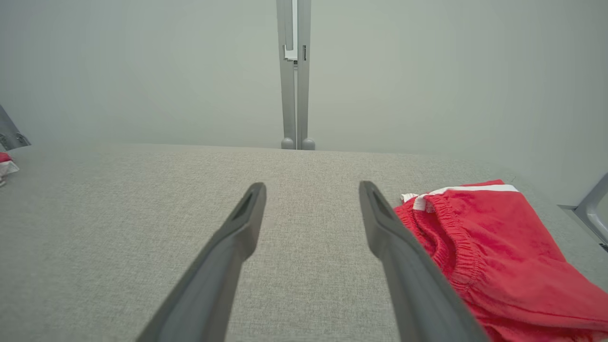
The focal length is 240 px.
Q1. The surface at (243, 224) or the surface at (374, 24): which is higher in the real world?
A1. Of the surface at (243, 224) and the surface at (374, 24), the surface at (374, 24) is higher.

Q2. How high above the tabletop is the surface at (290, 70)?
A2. Relative to the tabletop, the height of the surface at (290, 70) is 7.5 centimetres.

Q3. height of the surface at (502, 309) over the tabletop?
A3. The surface at (502, 309) is 2.4 centimetres above the tabletop.

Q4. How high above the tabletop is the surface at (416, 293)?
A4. The surface at (416, 293) is 15.6 centimetres above the tabletop.

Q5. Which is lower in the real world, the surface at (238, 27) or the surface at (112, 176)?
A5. The one that's lower is the surface at (112, 176).

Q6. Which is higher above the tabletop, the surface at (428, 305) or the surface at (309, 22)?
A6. Of the surface at (428, 305) and the surface at (309, 22), the surface at (309, 22) is higher.

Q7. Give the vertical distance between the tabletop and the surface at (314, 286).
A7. Measured up from the tabletop, the surface at (314, 286) is at 0.0 centimetres.

